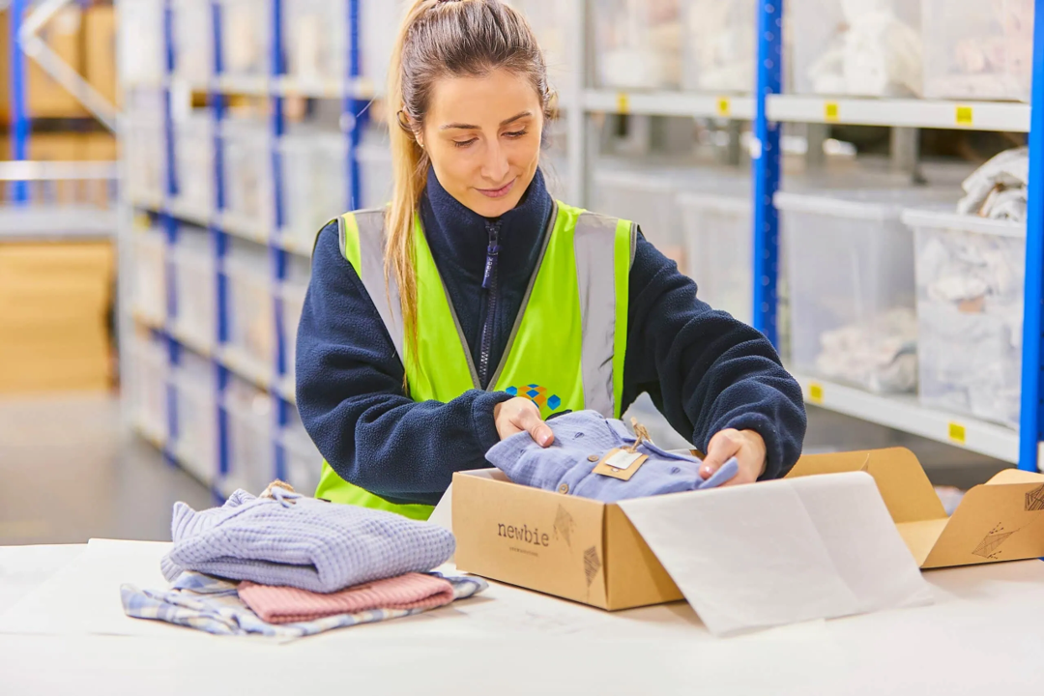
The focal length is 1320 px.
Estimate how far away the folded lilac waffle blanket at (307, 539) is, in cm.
133.7
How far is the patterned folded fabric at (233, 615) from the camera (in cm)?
131.3
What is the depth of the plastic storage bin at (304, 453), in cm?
471.1
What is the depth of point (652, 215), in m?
3.207
